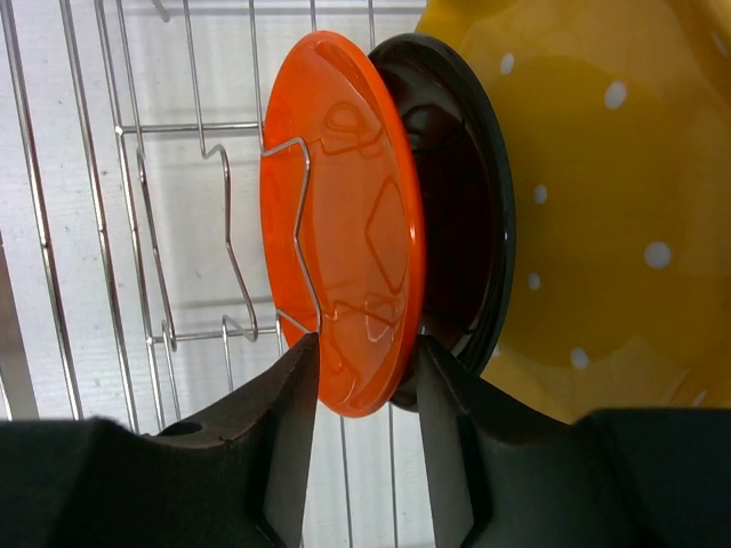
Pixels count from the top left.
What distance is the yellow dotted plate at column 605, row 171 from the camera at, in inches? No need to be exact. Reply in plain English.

The yellow dotted plate at column 605, row 171 lies at roughly 5 in from the camera.

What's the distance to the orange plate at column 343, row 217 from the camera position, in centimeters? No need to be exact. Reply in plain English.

The orange plate at column 343, row 217 appears at a camera distance of 19 cm.

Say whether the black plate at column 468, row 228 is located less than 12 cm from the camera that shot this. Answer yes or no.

no

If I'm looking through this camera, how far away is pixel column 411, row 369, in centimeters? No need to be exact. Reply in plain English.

In camera coordinates, pixel column 411, row 369 has a depth of 15 cm.

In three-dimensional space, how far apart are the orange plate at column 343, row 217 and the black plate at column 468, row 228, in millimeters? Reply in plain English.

The actual distance between the orange plate at column 343, row 217 and the black plate at column 468, row 228 is close to 55 mm.

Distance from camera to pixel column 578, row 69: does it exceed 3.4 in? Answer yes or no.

yes

